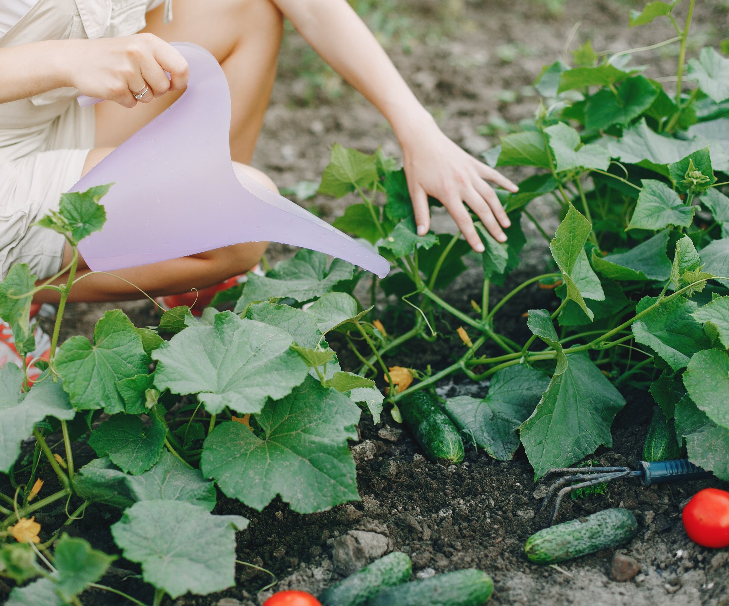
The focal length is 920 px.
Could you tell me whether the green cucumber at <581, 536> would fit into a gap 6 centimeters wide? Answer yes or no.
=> Yes.
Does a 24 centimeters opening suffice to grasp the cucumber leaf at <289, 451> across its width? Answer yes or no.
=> Yes.
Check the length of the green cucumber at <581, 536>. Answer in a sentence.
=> Tip to tip, the green cucumber at <581, 536> measures about 11.9 centimeters.
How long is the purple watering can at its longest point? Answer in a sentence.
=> At full length, the purple watering can measures close to 35.7 centimeters.
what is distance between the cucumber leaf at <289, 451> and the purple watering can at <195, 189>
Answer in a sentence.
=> The segment joining the cucumber leaf at <289, 451> and the purple watering can at <195, 189> has a length of 33.5 centimeters.
